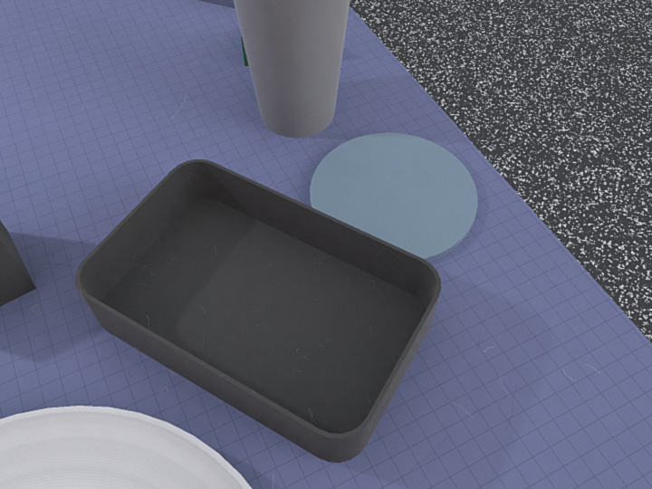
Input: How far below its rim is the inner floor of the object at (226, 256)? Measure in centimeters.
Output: Roughly 3.1 centimetres.
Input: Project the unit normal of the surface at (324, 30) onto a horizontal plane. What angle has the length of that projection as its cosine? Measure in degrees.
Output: Roughly 5°.
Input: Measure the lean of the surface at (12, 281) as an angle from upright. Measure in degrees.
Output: Roughly 0°.
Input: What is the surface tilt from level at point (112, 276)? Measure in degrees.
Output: Roughly 90°.
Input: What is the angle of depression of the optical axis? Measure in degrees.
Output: Roughly 55°.
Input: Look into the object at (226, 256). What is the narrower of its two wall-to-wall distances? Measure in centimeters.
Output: Roughly 9.3 centimetres.
